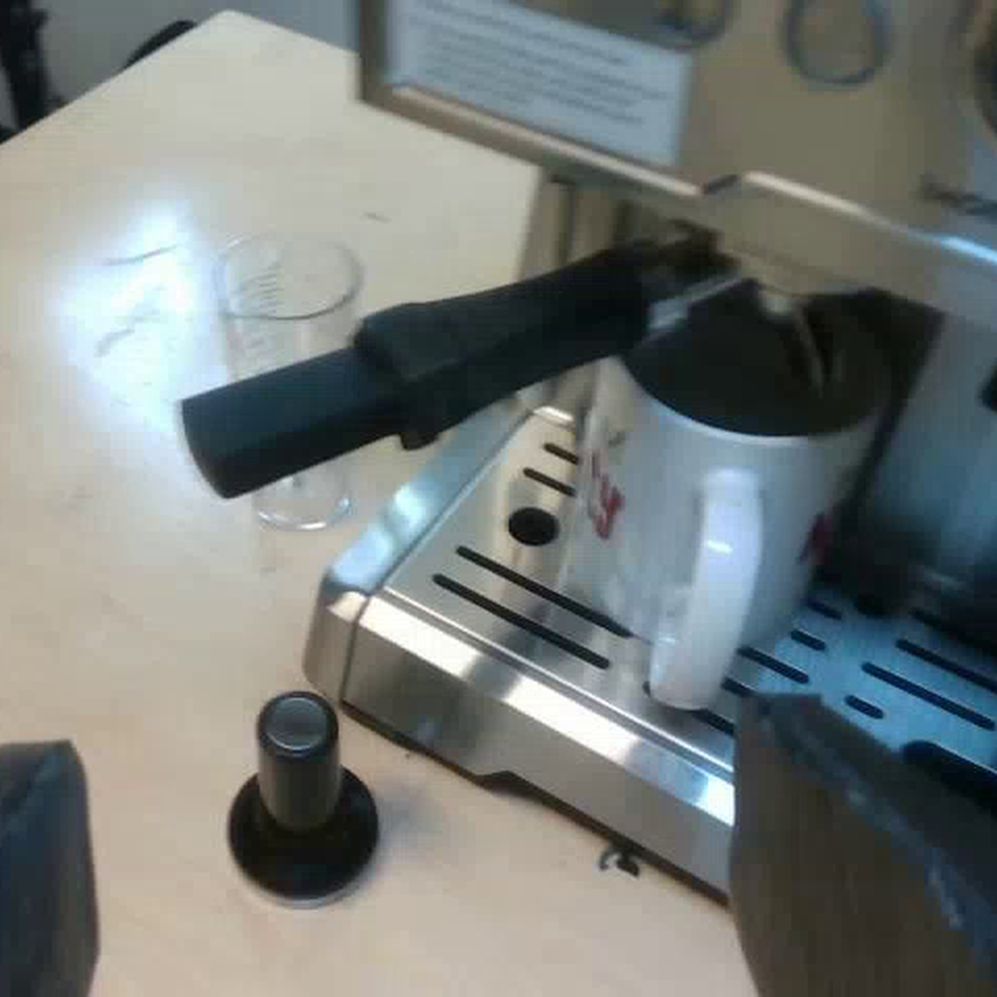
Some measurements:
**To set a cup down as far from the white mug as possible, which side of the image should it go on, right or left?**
Left.

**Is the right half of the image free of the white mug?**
No.

